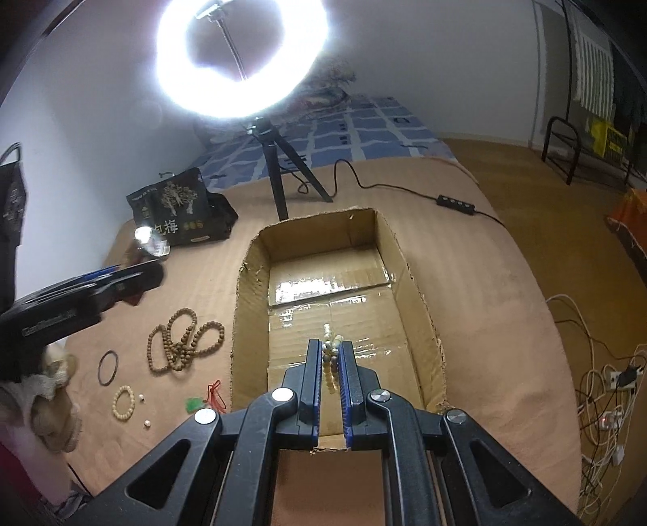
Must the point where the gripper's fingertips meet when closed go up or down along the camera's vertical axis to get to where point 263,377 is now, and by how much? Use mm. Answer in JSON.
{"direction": "down", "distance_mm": 64}

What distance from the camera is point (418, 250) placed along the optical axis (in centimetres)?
33.4

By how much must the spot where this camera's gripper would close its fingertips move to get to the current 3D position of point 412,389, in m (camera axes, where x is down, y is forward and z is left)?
(0.068, 0.084, -0.082)

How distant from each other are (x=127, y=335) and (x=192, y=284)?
0.165 meters

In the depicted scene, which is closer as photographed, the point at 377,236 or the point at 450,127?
the point at 377,236

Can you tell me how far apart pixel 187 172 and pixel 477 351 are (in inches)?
19.47

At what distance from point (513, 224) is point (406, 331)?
928 millimetres

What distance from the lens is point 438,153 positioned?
0.542 metres

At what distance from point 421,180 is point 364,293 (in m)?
0.307

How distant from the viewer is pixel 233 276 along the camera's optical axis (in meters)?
0.369

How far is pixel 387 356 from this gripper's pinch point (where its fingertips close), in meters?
0.136

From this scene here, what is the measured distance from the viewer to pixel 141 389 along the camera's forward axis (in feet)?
0.867

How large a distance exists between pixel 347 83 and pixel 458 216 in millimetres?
874

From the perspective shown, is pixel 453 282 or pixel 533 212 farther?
pixel 533 212

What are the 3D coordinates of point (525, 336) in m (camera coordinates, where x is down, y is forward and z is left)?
(0.066, 0.222, -0.239)

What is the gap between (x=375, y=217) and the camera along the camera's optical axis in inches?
12.37

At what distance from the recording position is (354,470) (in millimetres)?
181

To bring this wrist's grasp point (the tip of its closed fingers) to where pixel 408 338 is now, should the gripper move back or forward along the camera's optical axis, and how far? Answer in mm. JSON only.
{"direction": "forward", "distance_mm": 119}

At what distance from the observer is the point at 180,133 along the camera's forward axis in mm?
843

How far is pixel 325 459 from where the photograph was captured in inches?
7.57

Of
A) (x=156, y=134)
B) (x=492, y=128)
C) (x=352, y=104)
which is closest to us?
(x=156, y=134)

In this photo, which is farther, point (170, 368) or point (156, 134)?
point (156, 134)

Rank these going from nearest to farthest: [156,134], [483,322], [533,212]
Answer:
[483,322] → [156,134] → [533,212]

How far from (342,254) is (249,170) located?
48.8 centimetres

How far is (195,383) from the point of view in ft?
0.862

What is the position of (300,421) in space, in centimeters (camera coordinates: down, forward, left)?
(4.5, 7.0, 0.8)

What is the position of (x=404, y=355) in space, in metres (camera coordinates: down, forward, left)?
(0.075, 0.238, -0.081)
